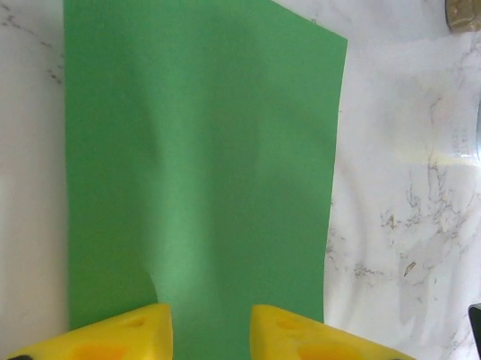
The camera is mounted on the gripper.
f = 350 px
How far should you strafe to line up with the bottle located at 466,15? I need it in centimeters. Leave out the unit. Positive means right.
12.2
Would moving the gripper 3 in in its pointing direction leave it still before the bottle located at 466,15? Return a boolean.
True
